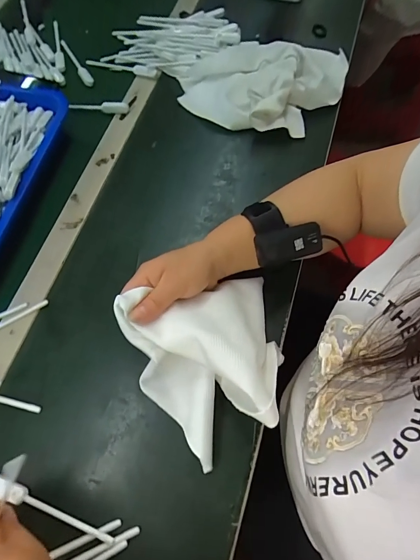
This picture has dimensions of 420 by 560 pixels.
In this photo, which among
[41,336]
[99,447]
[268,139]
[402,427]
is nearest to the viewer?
[402,427]

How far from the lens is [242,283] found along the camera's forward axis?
0.39 meters

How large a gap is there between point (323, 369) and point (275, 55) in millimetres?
491

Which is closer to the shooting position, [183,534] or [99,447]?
[183,534]

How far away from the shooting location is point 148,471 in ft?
1.11

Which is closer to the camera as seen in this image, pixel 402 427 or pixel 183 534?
pixel 402 427

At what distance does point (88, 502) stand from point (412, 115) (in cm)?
161.8

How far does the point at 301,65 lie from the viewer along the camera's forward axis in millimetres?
502

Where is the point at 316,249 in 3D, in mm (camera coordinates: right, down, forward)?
(111, -32, 347)

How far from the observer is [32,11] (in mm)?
669

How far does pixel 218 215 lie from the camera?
45.2 centimetres

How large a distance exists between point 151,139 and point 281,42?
0.904 feet

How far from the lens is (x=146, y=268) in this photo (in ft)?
1.13

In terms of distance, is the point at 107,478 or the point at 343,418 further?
the point at 107,478

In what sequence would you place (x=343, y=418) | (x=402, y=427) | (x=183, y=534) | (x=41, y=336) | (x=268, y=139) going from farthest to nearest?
(x=268, y=139), (x=41, y=336), (x=183, y=534), (x=343, y=418), (x=402, y=427)

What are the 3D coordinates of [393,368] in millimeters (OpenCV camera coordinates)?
(139, 67, 251)

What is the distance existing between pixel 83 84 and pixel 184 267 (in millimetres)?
443

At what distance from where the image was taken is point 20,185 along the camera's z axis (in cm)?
44.9

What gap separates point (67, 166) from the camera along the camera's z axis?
591 mm

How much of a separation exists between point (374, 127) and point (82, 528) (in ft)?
5.01

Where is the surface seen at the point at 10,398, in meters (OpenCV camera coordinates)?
(-0.224, 0.133, 0.373)

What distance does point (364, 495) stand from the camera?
225mm

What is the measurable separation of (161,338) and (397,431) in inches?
8.08
